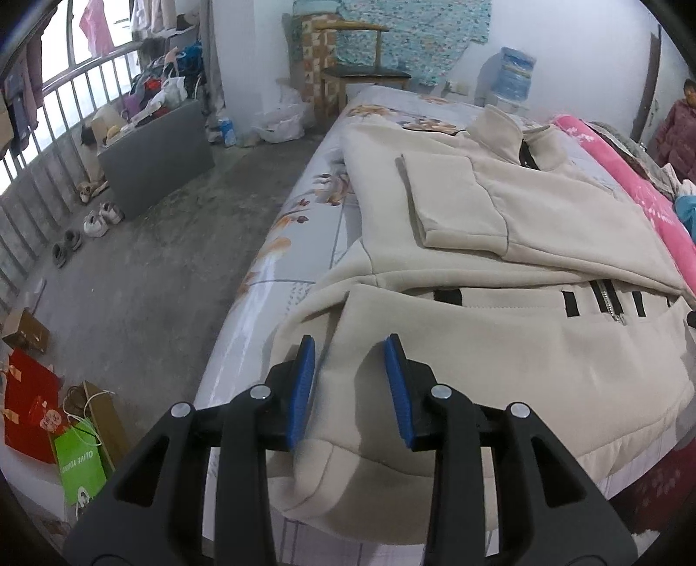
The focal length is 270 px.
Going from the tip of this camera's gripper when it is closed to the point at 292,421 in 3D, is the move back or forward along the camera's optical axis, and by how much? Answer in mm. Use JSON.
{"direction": "back", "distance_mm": 63}

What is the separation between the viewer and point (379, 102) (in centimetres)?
42.3

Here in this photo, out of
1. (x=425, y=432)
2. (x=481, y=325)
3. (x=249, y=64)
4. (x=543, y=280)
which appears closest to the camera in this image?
(x=425, y=432)

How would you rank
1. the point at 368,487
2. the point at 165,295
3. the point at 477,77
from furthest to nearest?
1. the point at 477,77
2. the point at 165,295
3. the point at 368,487

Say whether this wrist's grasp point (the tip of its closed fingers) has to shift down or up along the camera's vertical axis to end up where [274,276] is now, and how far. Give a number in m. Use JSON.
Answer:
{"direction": "up", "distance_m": 0.035}

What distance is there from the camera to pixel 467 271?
0.496ft

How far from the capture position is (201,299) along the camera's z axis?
2.355 feet

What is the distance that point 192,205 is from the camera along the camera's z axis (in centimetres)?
100.3

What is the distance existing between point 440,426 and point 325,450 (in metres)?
0.06

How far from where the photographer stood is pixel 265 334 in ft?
0.46

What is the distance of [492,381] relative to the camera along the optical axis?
0.11m

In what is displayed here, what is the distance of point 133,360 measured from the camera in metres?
0.57

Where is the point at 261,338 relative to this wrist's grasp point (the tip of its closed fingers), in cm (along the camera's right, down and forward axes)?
(-4.9, -0.1, 0.9)

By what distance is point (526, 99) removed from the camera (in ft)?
4.03

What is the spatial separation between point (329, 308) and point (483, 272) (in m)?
0.10

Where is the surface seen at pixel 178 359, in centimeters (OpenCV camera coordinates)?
(-47.0, 22.3, 59.7)

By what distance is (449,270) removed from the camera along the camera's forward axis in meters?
0.15

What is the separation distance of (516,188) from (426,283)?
0.16 meters

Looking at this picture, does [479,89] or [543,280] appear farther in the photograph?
[479,89]

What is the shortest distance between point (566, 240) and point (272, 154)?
4.558 feet

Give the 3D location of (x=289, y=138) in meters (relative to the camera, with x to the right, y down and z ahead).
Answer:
(-0.344, -0.785, 1.335)

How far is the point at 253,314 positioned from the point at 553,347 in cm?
18.1

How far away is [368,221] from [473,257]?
74 mm

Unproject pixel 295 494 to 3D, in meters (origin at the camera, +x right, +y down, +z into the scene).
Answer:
(-0.023, 0.092, 0.084)

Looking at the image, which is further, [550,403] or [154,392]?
[154,392]

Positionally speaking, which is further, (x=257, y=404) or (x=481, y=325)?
(x=481, y=325)

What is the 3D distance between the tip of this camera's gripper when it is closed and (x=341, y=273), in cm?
4.0
